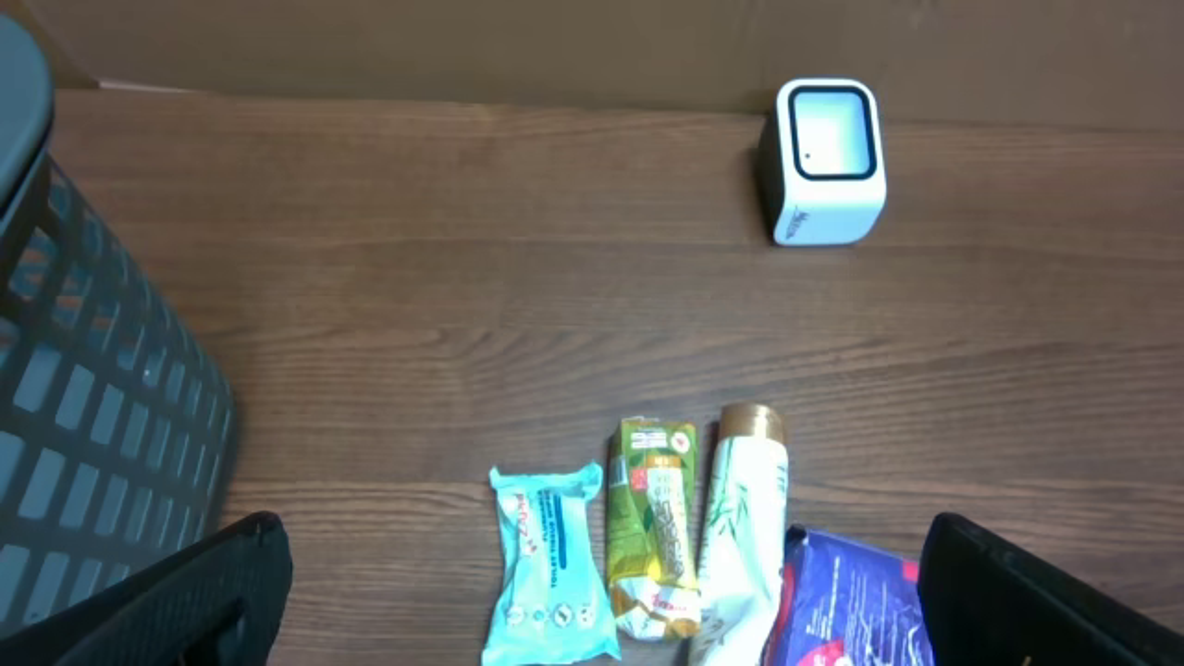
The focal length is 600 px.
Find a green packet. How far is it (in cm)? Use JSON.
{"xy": [655, 444], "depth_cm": 39.9}
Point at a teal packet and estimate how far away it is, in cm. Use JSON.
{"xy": [552, 628], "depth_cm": 36.6}
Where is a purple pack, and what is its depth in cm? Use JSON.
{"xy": [848, 616], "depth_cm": 35.3}
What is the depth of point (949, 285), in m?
0.53
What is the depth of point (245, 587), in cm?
8.4
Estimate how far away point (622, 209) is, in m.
0.54
